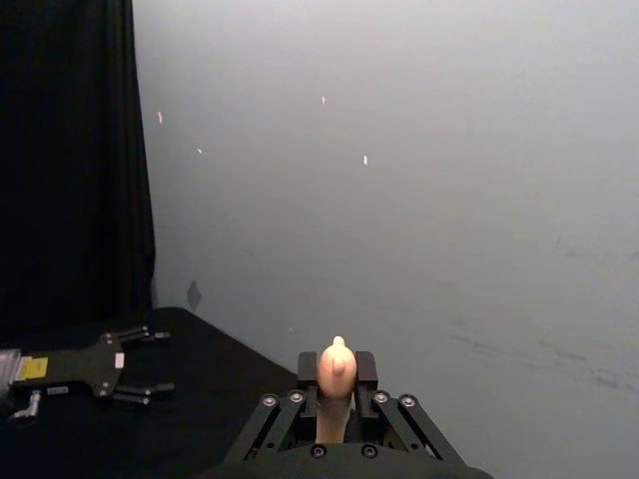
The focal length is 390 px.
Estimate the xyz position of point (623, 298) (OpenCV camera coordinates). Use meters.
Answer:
(0.267, 0.052, 0.340)

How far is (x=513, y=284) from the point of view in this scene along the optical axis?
0.404 m

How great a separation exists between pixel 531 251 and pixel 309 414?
33.9 cm

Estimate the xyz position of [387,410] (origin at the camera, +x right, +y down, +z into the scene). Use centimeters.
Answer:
(2.3, 5.6, 12.9)

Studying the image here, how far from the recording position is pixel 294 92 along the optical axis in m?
0.593

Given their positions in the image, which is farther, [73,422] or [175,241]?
[175,241]

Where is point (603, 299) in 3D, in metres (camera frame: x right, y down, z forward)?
(0.258, 0.054, 0.351)

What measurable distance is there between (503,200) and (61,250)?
0.954 m

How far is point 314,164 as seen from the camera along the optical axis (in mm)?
582

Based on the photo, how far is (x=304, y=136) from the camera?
0.590 m

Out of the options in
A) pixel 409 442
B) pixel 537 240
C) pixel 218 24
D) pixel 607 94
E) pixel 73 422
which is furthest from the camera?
pixel 218 24

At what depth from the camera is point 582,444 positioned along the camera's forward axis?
378mm

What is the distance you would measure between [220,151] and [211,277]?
267mm

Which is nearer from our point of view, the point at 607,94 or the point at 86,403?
the point at 607,94

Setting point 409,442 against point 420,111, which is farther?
point 420,111

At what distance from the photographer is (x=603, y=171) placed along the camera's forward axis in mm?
339

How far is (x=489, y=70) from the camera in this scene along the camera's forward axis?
0.393 metres

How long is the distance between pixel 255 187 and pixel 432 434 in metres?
0.607

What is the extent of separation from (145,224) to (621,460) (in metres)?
0.993

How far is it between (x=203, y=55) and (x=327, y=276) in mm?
500

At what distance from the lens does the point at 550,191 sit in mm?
370

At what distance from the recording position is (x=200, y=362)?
0.694 m

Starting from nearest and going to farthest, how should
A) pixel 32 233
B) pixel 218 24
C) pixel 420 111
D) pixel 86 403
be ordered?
pixel 420 111, pixel 86 403, pixel 218 24, pixel 32 233
